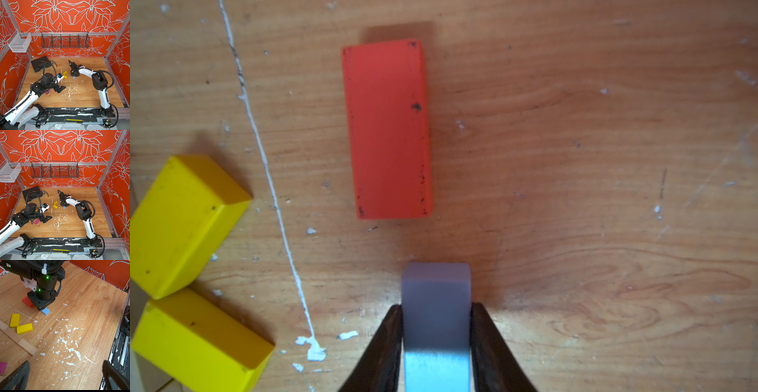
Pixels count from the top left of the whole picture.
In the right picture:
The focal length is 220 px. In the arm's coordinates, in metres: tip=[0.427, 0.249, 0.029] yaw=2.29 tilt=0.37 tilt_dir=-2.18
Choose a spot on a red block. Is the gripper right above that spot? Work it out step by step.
Red block: pixel (389, 128)
Spot straight below the gripper: (439, 316)
Offset right in the picture ~ -0.018 m
Offset up in the picture ~ 0.074 m
Picture right, in the arm's axes = (cos(yaw), sin(yaw)) = (cos(2.29), sin(2.29)) = (-0.659, 0.752)
Picture up, in the arm's axes = (-sin(yaw), cos(yaw)) = (-0.752, -0.659)
Move = offset right * picture right + offset up * picture up = -0.018 * (-0.659, 0.752) + 0.074 * (-0.752, -0.659) = (-0.044, -0.062) m
Goal = tip + move = (0.427, 0.249) + (-0.044, -0.062) = (0.383, 0.187) m
Length of the move = sqrt((-0.044)**2 + (-0.062)**2) = 0.076 m
Lined up (within 0.02 m)? 0.076 >= 0.02, so no
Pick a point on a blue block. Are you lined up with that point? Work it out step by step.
Blue block: pixel (435, 281)
Spot straight below the gripper: (439, 316)
Offset right in the picture ~ 0.000 m
Offset up in the picture ~ 0.018 m
Picture right, in the arm's axes = (cos(yaw), sin(yaw)) = (cos(2.29), sin(2.29)) = (-0.659, 0.752)
Picture up, in the arm's axes = (-sin(yaw), cos(yaw)) = (-0.752, -0.659)
Move = offset right * picture right + offset up * picture up = 0.000 * (-0.659, 0.752) + 0.018 * (-0.752, -0.659) = (-0.014, -0.012) m
Goal = tip + move = (0.427, 0.249) + (-0.014, -0.012) = (0.413, 0.237) m
Length of the move = sqrt((-0.014)**2 + (-0.012)**2) = 0.018 m
Lined up (within 0.02 m)? 0.018 < 0.02, so yes
